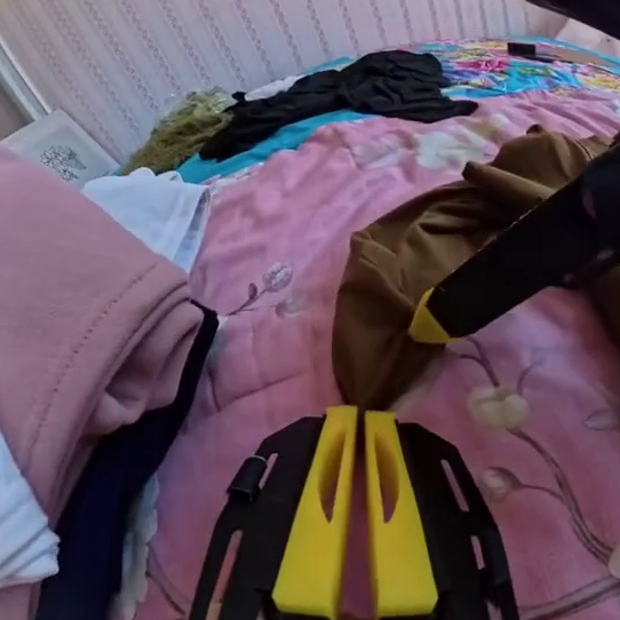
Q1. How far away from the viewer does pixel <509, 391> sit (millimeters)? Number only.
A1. 126

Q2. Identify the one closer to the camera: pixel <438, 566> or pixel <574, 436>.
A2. pixel <438, 566>

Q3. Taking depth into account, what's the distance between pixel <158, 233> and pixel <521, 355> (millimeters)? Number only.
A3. 272

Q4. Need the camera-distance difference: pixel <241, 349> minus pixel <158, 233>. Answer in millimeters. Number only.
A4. -39

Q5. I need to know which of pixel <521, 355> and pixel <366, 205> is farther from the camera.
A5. pixel <366, 205>

